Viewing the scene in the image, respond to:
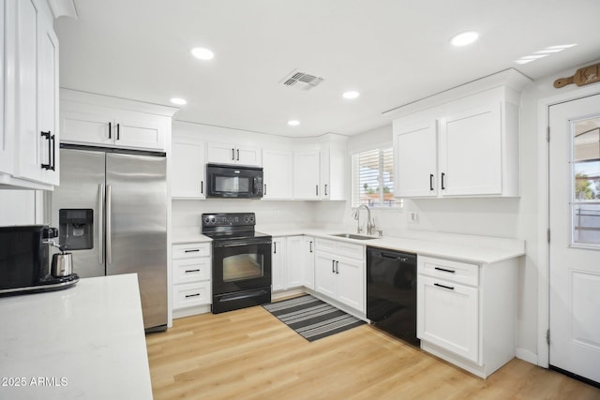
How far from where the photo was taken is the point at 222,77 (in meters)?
2.36

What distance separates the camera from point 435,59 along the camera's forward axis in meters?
2.06

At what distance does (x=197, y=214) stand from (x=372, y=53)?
311 centimetres

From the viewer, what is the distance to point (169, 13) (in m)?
1.57

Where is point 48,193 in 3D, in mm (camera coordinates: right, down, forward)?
(-2244, -59, 2553)

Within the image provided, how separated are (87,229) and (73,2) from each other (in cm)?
199

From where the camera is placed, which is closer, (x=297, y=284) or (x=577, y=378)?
(x=577, y=378)

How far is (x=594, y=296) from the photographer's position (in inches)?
82.2

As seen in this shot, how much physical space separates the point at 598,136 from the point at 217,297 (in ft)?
12.6

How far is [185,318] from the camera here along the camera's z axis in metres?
3.37

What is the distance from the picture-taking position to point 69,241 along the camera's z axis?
2.65 meters

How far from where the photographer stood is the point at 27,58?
3.32 ft

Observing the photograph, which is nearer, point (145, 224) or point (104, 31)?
point (104, 31)

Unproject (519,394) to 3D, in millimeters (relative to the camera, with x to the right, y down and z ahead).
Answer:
(1537, 1364, 2002)

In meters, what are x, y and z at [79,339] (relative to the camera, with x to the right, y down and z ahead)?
(-0.75, 0.48, 0.97)

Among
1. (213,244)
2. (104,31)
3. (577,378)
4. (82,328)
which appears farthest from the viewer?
(213,244)

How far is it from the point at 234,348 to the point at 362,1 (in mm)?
2832

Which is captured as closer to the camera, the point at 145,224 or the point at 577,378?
the point at 577,378

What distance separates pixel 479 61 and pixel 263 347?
9.70ft

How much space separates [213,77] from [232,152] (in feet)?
5.49

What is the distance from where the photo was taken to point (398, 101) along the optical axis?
290 centimetres

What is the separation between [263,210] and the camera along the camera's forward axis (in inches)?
180

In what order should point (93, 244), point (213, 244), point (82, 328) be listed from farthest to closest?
point (213, 244) → point (93, 244) → point (82, 328)
